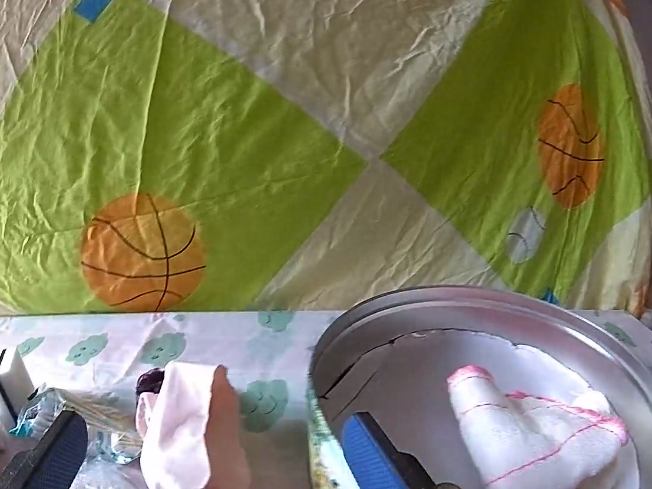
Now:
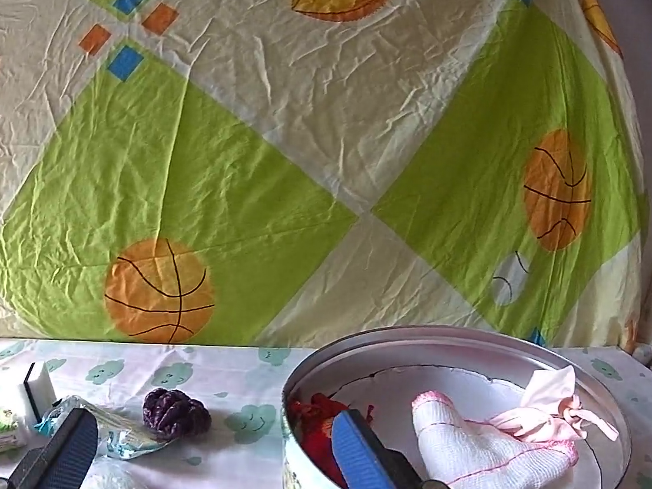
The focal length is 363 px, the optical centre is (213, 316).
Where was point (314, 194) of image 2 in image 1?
[317, 137]
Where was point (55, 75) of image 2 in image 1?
[15, 25]
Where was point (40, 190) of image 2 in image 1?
[3, 151]
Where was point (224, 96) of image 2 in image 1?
[209, 31]
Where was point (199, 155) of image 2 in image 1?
[182, 97]
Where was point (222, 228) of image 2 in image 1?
[213, 178]
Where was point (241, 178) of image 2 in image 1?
[233, 121]
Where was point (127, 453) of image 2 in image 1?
[122, 459]
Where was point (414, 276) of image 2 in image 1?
[427, 229]
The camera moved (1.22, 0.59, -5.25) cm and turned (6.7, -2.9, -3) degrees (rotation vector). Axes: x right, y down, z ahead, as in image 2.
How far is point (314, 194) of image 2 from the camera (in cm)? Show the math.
Same point in image 1: (317, 137)
Lens distortion: too large to triangulate
Depth by eye ≈ 36.5 cm
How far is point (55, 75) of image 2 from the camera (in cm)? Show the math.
Same point in image 1: (15, 25)
Lens distortion: too large to triangulate
Depth by eye ≈ 37.0 cm
